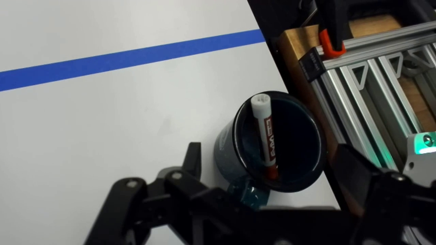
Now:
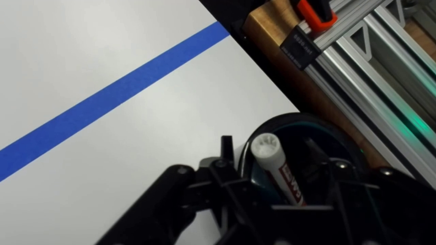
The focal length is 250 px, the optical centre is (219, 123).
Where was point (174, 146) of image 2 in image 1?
[198, 100]
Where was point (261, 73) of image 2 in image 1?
[278, 76]
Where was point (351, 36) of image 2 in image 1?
[353, 69]
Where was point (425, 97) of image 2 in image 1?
[397, 134]
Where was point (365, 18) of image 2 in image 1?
[368, 60]
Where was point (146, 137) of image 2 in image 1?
[181, 87]
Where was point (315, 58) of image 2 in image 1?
[320, 74]
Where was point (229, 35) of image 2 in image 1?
[264, 42]
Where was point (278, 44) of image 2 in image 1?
[298, 58]
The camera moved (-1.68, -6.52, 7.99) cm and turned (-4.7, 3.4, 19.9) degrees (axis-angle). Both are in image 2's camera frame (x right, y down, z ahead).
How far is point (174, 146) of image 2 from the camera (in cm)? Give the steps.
In image 1: (198, 100)
Lens distortion: small
Corrected for the turn = (198, 100) rotated by (4.7, -3.4, -19.9) degrees = (173, 91)
Shift in y = 91 - 146 = -55 px
Pixels from centre = 91 - 123 = -32 px
Depth = (focal length · move down - pixels from centre · move ahead) / shift = (250 · (-6.52) - (-32) · 7.99) / (-55) = (-1630 - (-255.68)) / (-55) = -1374.32 / (-55) = 25.0 cm
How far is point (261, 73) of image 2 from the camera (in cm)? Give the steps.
In image 1: (278, 76)
Lens distortion: small
Corrected for the turn = (278, 76) rotated by (4.7, -3.4, -19.9) degrees = (241, 40)
Shift in y = 40 - 73 = -33 px
Pixels from centre = 40 - 123 = -83 px
Depth = (focal length · move down - pixels from centre · move ahead) / shift = (250 · (-6.52) - (-83) · 7.99) / (-33) = (-1630 - (-663.17)) / (-33) = -966.83 / (-33) = 29.3 cm
